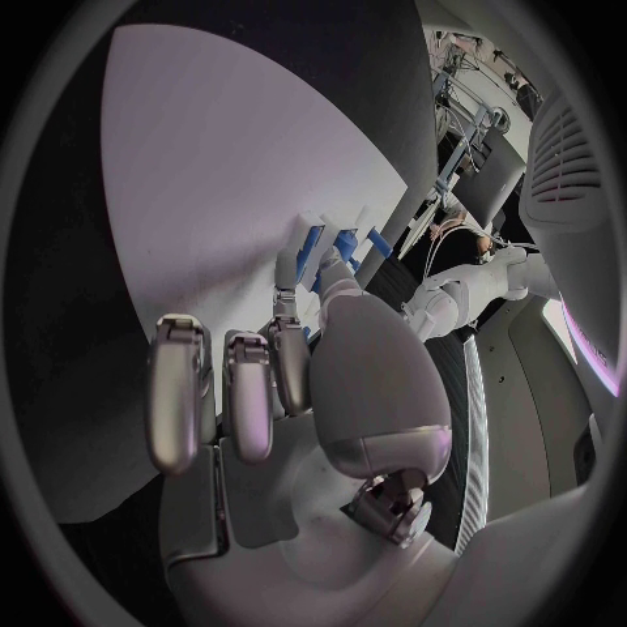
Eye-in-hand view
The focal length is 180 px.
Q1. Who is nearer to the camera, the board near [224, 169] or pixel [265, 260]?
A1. The board near [224, 169].

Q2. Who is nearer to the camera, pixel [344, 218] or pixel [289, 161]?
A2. Pixel [289, 161].

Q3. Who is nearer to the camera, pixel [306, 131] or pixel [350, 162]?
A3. Pixel [306, 131].

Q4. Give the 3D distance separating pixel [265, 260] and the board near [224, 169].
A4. 7.0 cm.

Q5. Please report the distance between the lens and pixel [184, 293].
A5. 8.8 cm.

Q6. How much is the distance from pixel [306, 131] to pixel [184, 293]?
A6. 10.2 cm.

